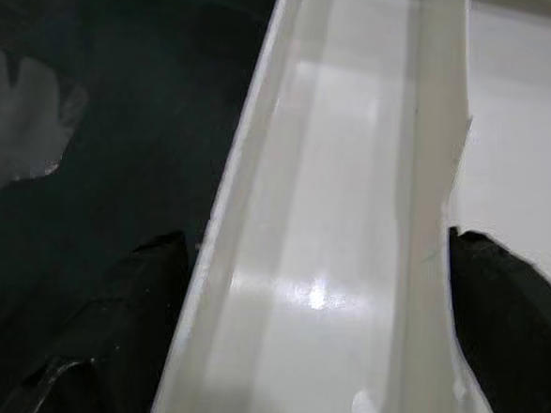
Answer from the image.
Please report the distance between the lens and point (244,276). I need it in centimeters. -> 12.7 cm
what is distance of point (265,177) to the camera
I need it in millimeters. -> 144 mm
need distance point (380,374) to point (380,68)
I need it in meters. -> 0.130 m
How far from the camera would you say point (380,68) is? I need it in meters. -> 0.176 m
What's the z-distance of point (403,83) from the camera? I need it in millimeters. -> 172 mm
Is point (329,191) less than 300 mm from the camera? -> yes
